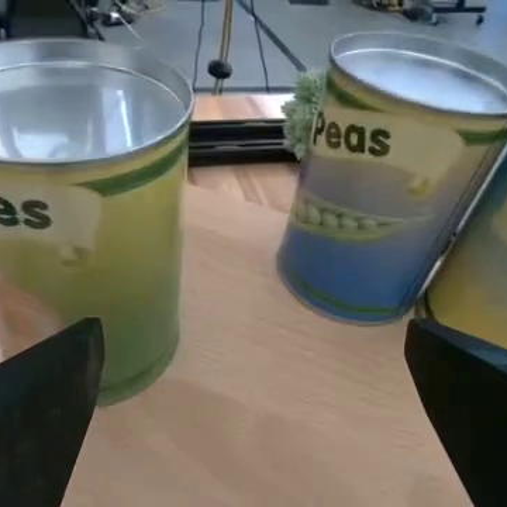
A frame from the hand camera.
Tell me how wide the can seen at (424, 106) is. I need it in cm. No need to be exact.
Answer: ~6 cm
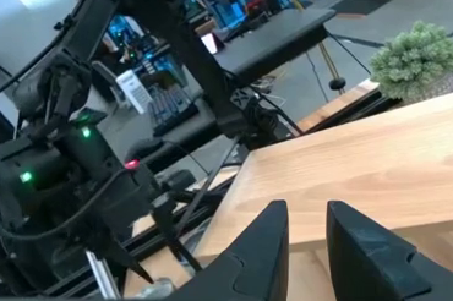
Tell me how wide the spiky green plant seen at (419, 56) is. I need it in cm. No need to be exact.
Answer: ~14 cm
